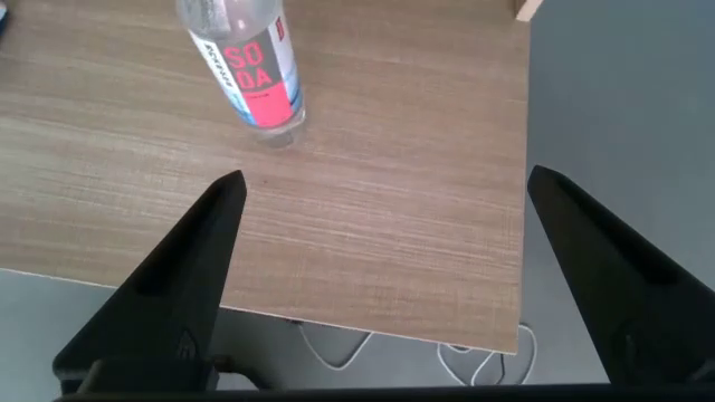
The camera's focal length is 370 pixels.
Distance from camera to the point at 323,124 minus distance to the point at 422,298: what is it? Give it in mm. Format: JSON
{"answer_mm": 43}
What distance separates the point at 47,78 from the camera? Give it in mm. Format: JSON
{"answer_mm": 333}
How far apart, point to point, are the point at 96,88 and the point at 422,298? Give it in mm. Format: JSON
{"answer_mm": 344}
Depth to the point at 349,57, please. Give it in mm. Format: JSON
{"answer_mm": 352}
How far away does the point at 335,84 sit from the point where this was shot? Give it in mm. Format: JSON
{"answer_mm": 341}
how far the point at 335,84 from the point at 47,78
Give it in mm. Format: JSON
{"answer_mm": 266}
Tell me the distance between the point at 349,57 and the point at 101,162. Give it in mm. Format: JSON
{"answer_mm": 239}
